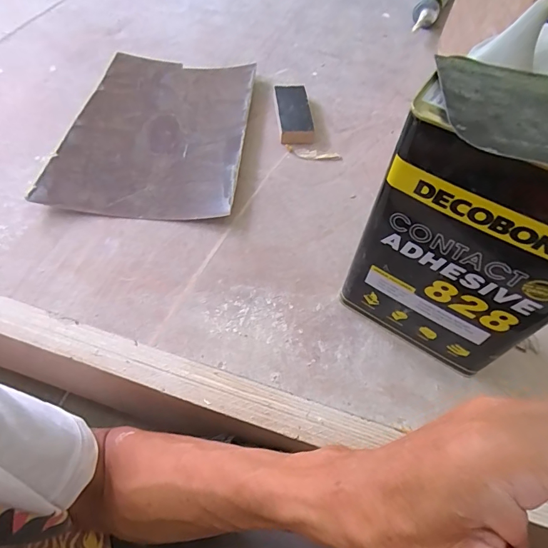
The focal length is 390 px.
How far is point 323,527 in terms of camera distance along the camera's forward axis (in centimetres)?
17.1

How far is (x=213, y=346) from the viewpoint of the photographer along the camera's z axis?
408mm

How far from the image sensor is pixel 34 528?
0.25 meters

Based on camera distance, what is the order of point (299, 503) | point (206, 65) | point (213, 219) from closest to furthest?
point (299, 503)
point (213, 219)
point (206, 65)

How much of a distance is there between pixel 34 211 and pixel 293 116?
1.309ft

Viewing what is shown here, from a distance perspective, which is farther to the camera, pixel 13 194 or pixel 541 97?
pixel 13 194

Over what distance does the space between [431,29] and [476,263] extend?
81.7 cm

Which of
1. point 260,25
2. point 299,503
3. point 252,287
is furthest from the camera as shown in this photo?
point 260,25

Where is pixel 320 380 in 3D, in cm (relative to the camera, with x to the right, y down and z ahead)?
(4.8, 10.9, 39.3)

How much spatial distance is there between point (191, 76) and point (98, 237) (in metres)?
0.39

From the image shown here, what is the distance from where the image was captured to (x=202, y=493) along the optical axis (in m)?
0.23

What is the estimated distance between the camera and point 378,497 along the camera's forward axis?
0.15 m

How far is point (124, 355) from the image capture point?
0.35m

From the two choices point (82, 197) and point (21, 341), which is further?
point (82, 197)

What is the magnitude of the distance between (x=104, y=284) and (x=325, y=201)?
30.6 centimetres

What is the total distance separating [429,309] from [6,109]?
696 mm

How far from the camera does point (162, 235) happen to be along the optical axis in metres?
0.48

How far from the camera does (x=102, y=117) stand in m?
0.60

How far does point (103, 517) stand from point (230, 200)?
0.36 metres

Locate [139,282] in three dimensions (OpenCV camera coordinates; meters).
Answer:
(-0.156, 0.010, 0.447)

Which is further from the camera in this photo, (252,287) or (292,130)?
(292,130)

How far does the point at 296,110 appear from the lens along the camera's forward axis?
0.63 m

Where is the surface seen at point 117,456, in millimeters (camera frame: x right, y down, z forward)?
(-118, 138, 292)
